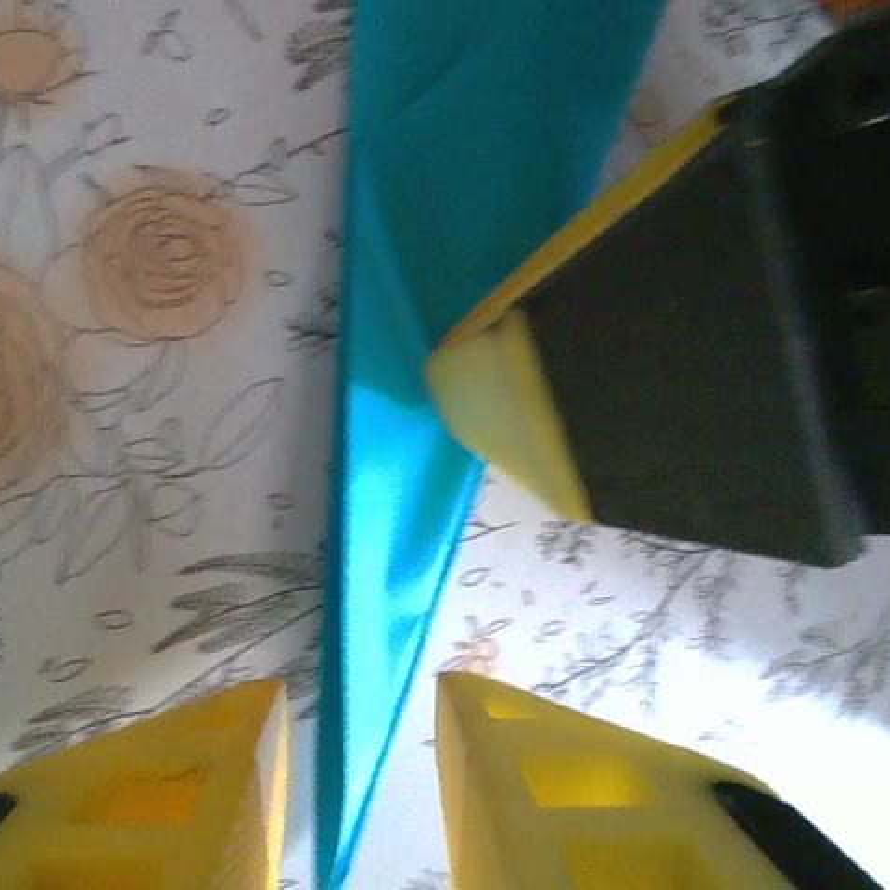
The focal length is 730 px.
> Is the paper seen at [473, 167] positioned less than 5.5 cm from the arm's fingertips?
No
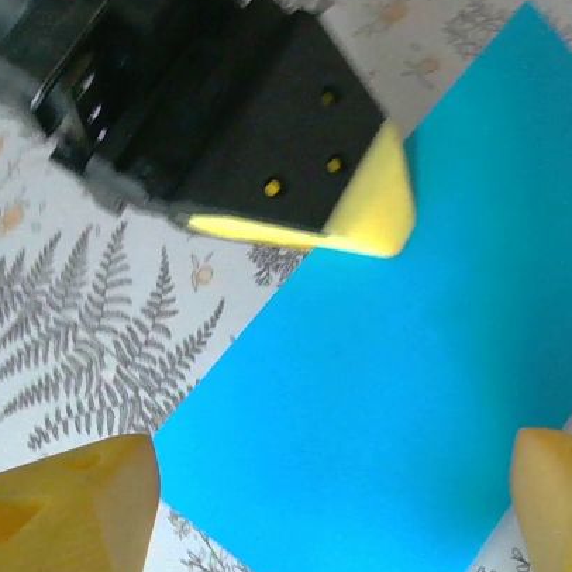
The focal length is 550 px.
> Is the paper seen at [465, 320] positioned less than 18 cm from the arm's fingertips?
Yes
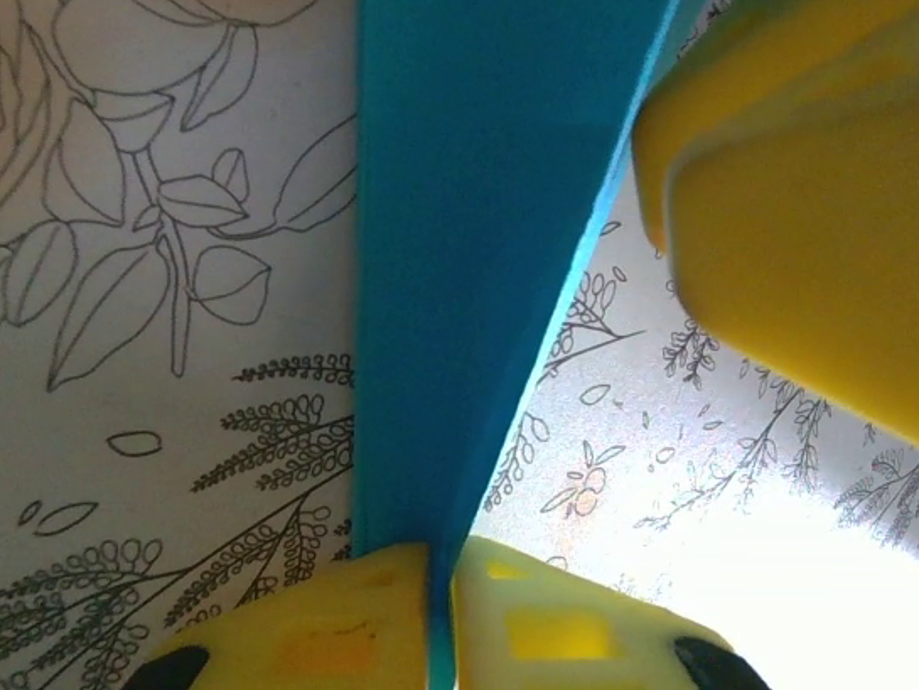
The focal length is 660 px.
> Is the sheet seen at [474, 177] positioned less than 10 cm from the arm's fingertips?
Yes
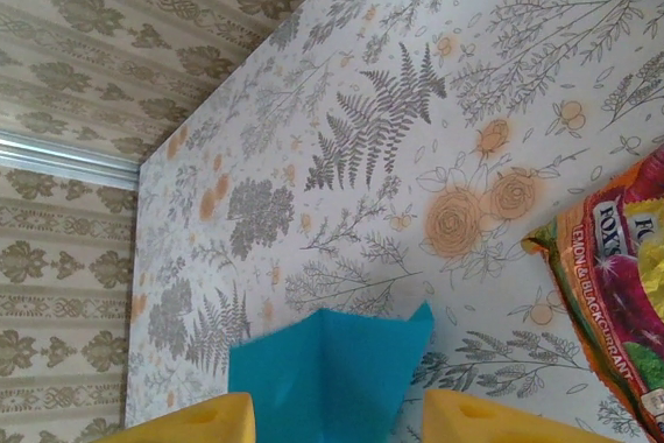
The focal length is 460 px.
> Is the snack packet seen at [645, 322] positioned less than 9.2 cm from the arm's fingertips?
No
